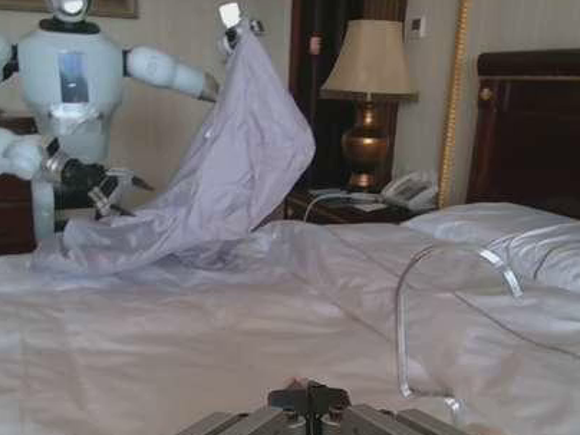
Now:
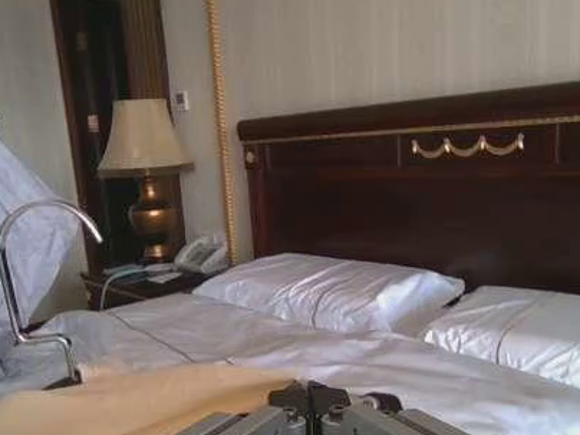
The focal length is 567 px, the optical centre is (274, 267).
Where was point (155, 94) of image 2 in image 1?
[391, 16]
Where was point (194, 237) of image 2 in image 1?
[404, 171]
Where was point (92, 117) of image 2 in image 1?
[315, 37]
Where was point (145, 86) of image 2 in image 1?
[380, 8]
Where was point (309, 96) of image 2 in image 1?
[573, 31]
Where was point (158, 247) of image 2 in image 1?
[364, 176]
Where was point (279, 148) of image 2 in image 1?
[522, 87]
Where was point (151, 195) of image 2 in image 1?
[368, 122]
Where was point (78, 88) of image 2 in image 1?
[307, 7]
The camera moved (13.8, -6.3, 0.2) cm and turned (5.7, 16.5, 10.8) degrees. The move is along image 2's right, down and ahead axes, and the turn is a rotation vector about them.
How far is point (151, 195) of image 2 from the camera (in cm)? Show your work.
Same point in image 1: (368, 122)
Lens distortion: small
With the camera's turn undone = (368, 122) rotated by (-5.7, -16.5, -10.8) degrees = (181, 181)
Parallax in x = 181 - 151 = 30 px
Pixels from centre = 181 - 274 = -93 px
Depth = (focal length · move right - pixels from centre · move ahead) / parallax = (567 · 13.8 - (-93) · 0.2) / 30 = (7824.6 - (-18.6)) / 30 = 7843.2 / 30 = 261.4 cm
